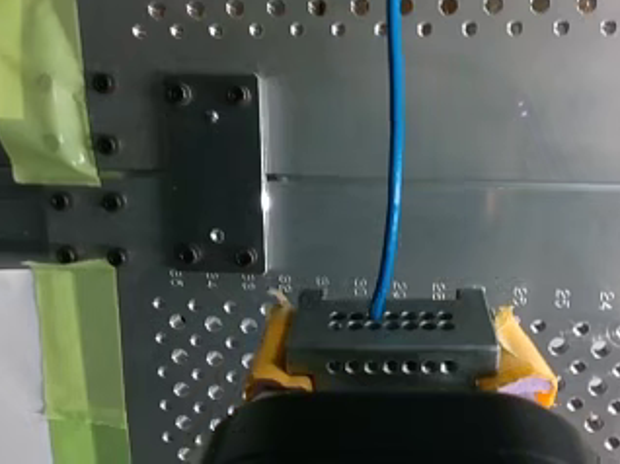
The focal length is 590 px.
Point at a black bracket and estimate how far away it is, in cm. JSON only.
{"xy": [213, 172], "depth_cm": 29.5}
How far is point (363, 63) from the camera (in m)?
0.276
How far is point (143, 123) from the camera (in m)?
0.298
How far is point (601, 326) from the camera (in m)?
0.286
